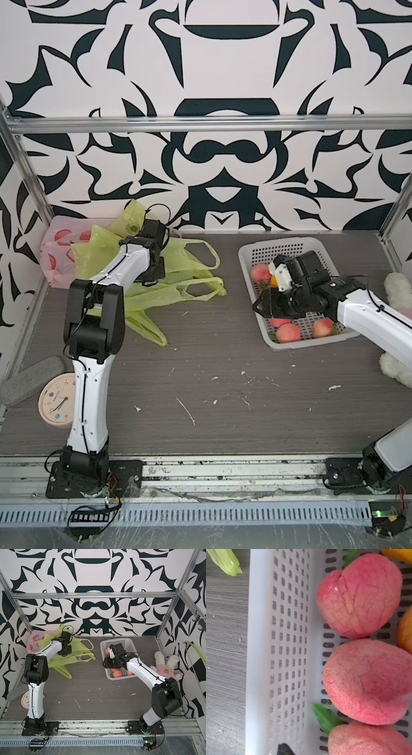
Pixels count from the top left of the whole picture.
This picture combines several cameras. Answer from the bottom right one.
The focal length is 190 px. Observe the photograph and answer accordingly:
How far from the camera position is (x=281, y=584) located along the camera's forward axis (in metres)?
0.146

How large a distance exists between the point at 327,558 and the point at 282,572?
0.090m

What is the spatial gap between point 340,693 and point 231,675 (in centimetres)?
13.5

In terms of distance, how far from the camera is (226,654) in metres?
0.230

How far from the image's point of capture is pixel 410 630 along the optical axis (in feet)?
0.599

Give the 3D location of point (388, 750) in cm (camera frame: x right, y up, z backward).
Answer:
(5.2, -6.6, -16.5)

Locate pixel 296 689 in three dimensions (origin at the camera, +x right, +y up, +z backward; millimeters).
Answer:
(-13, -34, -186)

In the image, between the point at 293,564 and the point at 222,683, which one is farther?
the point at 222,683

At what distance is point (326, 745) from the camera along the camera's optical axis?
8.67 inches

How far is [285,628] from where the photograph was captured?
15.9 centimetres

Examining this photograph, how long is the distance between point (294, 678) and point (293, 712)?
0.097 ft

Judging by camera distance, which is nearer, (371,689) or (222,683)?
(371,689)

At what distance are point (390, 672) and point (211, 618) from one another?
20.7 centimetres

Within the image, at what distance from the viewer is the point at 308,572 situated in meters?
0.206

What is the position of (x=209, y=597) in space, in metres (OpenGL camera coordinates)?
(-0.135, 0.072, -0.230)

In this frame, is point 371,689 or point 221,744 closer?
point 371,689

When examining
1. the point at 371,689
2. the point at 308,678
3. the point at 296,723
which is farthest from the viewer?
the point at 308,678

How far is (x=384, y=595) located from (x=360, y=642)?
37mm

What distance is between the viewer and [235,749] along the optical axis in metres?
0.230

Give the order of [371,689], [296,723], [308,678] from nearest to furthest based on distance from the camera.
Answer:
[371,689]
[296,723]
[308,678]

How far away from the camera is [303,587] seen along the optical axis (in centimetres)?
19.3

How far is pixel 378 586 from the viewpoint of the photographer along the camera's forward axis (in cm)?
16.4
